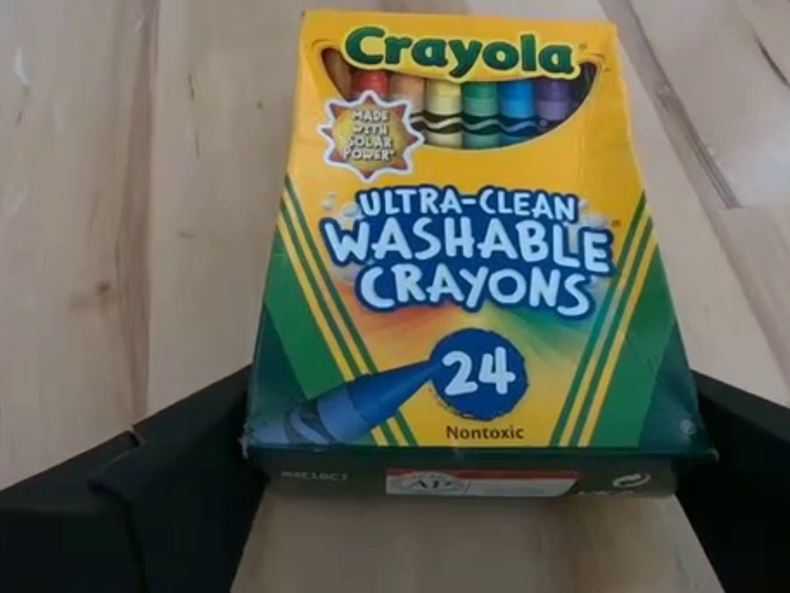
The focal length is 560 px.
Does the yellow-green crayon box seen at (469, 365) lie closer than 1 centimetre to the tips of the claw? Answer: No
